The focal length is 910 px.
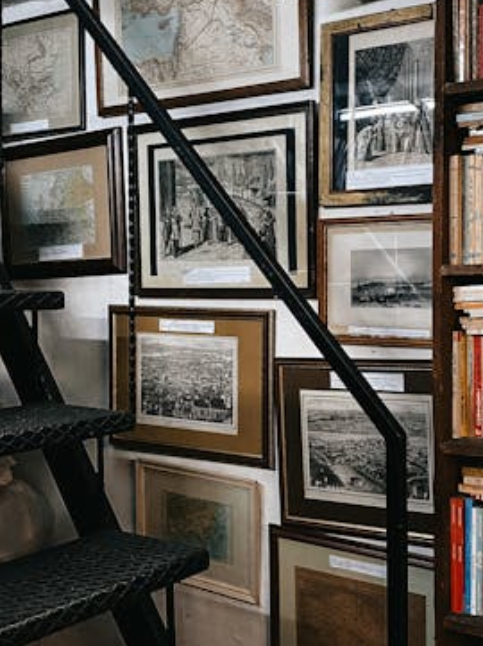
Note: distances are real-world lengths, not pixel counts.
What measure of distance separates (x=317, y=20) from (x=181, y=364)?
2.95 ft

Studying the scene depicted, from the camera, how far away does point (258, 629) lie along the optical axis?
88.9 inches

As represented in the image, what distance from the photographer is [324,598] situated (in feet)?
6.97

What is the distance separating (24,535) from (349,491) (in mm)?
795

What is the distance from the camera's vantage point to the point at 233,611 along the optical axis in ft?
7.55

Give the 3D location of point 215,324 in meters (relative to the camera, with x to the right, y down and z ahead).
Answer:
(-0.07, 0.00, 2.26)

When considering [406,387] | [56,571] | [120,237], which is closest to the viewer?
[56,571]

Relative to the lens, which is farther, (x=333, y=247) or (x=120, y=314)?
(x=120, y=314)

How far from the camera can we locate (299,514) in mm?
2159

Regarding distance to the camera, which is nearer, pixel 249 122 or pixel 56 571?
pixel 56 571

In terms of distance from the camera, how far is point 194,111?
2.27 meters

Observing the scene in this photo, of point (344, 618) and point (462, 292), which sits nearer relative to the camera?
point (462, 292)

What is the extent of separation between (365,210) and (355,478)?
1.99 feet

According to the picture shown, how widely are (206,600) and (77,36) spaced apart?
1551mm

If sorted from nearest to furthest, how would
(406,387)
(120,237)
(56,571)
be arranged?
(56,571)
(406,387)
(120,237)

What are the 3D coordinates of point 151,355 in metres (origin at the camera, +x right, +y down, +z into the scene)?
(-0.24, 0.09, 2.40)

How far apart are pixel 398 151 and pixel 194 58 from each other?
23.9 inches

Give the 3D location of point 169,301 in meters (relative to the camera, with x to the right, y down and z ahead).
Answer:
(-0.19, -0.06, 2.37)

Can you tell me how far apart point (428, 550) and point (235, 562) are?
52 centimetres

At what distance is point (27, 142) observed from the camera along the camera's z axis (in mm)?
2629

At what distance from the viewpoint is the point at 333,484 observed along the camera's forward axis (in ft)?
6.91

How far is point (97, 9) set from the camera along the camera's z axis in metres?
2.42

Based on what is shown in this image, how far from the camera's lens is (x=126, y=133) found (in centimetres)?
243
